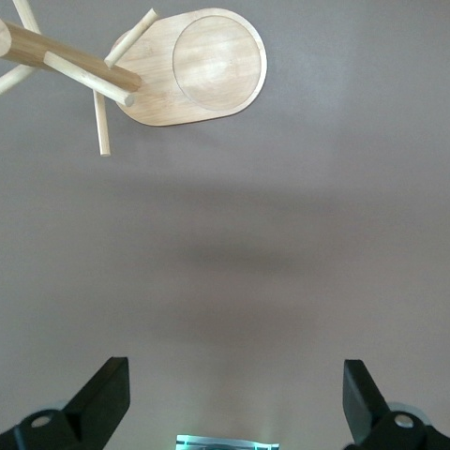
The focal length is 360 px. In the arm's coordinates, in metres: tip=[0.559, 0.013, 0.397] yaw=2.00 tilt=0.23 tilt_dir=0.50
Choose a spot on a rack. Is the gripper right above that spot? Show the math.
Rack: at (197, 67)
Where the gripper would land: (249, 185)
Error right in the image ≈ -0.065 m
Error up in the image ≈ 0.166 m
Image right, in the arm's axes = (cos(yaw), sin(yaw)) = (cos(2.00), sin(2.00)) = (-0.416, 0.909)
Image up, in the arm's axes = (-sin(yaw), cos(yaw)) = (-0.909, -0.416)
Move = error right × image right + error up × image up = -0.065 × (-0.416, 0.909) + 0.166 × (-0.909, -0.416) = (-0.124, -0.128) m
Target = tip + move = (0.559, 0.013) + (-0.124, -0.128) = (0.435, -0.115) m
Distance to move = √((-0.124)² + (-0.128)²) = 0.178 m
Lined up (within 0.02 m)? 0.178 ≥ 0.02, so no
